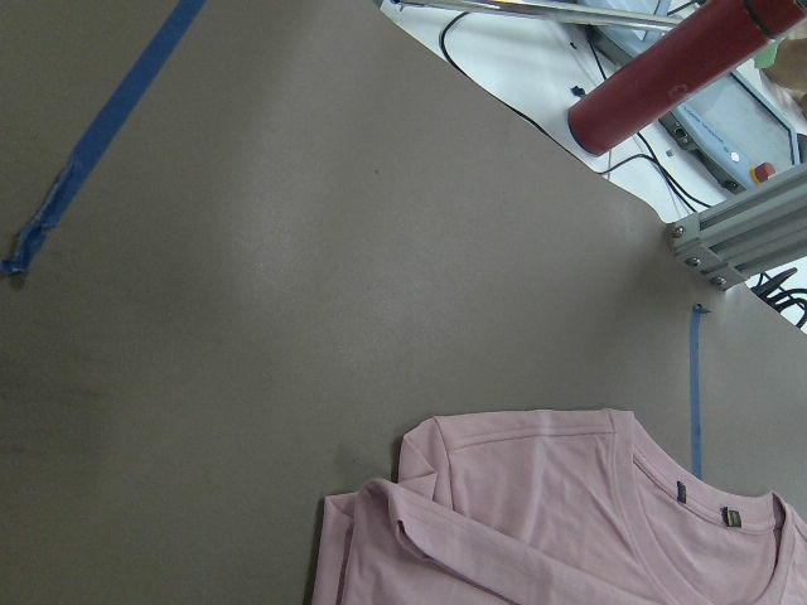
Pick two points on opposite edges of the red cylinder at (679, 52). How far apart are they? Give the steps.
Physical size: about 6.0 cm
Edges: (667, 34), (703, 88)
Apparent size = sqrt((703 - 667)^2 + (88 - 34)^2) = 65 px
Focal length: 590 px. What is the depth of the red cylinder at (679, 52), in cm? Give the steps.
Depth = focal length * physical size / apparent size = 590 * 6.0 / 65 = 54.5 cm
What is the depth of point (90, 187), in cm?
23.9
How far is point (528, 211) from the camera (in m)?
0.387
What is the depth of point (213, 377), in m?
0.240
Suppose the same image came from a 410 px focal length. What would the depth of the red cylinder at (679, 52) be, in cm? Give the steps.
Depth = focal length * physical size / apparent size = 410 * 6.0 / 65 = 37.8 cm
